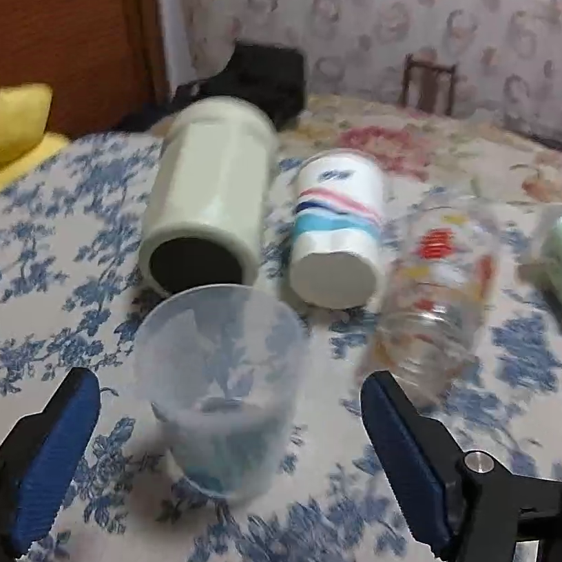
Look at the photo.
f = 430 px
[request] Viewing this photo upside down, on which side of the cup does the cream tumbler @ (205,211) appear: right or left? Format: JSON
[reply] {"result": "right"}
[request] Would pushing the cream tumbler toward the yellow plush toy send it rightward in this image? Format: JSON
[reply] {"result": "no"}
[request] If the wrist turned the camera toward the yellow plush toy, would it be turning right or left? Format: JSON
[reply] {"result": "left"}
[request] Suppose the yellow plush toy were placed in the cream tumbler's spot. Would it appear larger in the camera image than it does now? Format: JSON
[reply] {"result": "yes"}
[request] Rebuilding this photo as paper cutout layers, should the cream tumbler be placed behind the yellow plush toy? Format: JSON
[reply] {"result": "no"}
